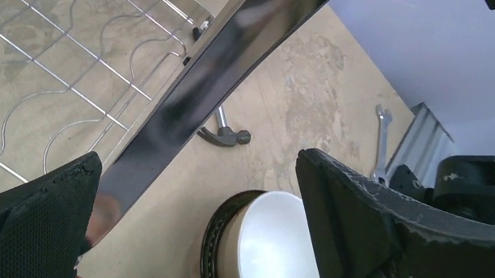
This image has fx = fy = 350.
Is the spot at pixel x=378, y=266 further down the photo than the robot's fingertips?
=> Yes.
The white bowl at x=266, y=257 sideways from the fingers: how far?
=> Right by 2.0 inches.
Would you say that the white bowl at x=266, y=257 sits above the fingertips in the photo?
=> No.
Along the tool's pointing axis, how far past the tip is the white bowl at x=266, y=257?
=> 1.2 inches.
